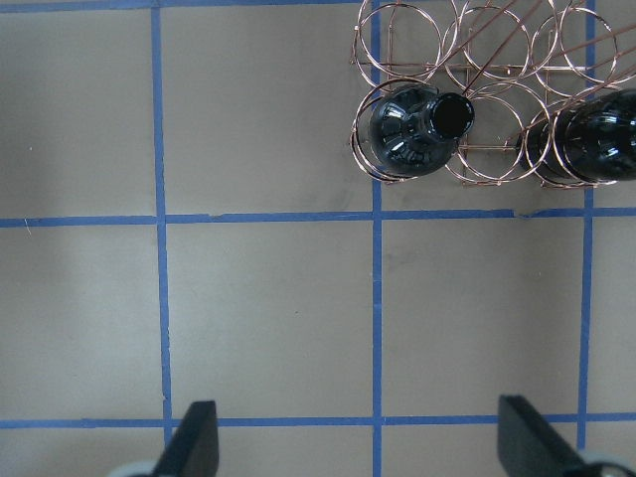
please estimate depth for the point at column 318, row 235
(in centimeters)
Looks like 52.4cm.
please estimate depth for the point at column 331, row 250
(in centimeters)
Looks like 52.6cm.
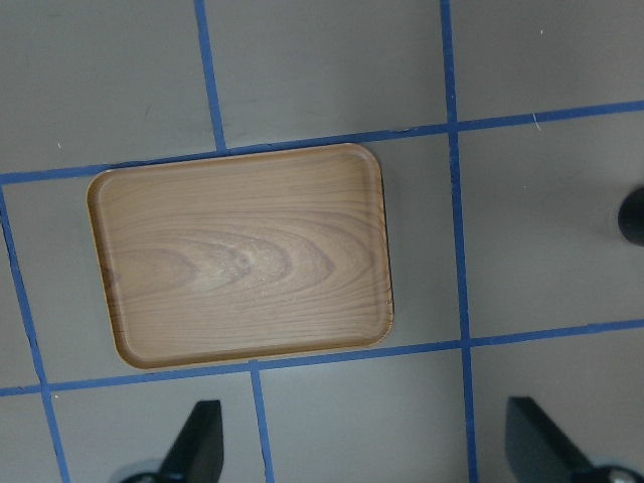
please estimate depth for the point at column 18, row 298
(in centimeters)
Looks like 51.6cm.
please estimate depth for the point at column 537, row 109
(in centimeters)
Looks like 48.6cm.
